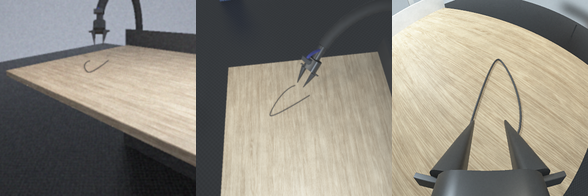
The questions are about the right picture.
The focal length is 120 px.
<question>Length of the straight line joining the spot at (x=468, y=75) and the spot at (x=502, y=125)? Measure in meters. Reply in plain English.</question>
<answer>The actual distance between the spot at (x=468, y=75) and the spot at (x=502, y=125) is close to 0.16 m.</answer>
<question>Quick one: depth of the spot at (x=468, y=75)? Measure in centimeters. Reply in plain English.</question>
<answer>From where the picture was taken, the spot at (x=468, y=75) is about 32 cm away.</answer>
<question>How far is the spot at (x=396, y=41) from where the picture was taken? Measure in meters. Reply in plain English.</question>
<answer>The spot at (x=396, y=41) appears at a camera distance of 0.48 m.</answer>
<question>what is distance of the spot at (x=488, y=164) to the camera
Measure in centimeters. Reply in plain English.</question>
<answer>The camera is separated from the spot at (x=488, y=164) by 21 cm.</answer>
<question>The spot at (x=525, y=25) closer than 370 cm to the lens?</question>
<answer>yep</answer>
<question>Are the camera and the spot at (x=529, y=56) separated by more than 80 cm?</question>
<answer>nope</answer>
